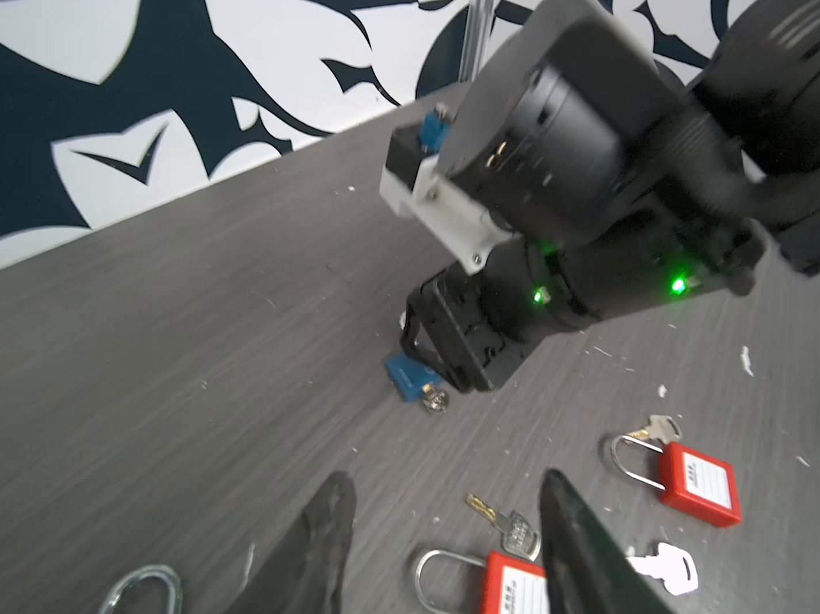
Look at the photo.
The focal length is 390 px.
1. Scanning the image column by column from right to left, which do you reach first, the white label seen at (706, 478) or the key seen at (518, 533)?
The white label.
2. Moving the white label seen at (706, 478) away from the photo's centre by pushing: which side is the pusher on, left or right?
Left.
